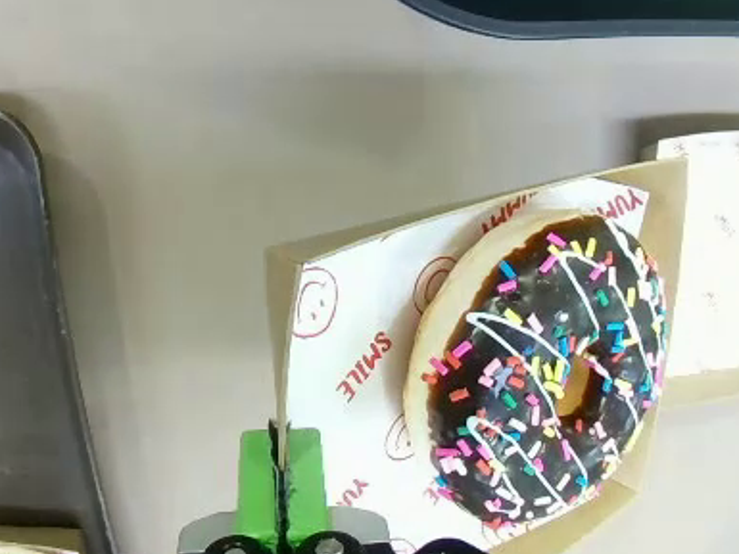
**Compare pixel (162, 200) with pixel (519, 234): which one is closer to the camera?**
pixel (519, 234)

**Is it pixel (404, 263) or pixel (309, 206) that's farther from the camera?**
pixel (309, 206)

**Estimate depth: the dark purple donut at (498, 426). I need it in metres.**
0.169 m

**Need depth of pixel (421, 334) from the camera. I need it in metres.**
0.161 m

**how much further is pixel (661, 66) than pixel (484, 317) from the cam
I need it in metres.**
0.155 m

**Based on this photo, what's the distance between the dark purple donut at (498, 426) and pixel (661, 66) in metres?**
0.236 m

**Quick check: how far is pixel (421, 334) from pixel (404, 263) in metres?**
0.017 m

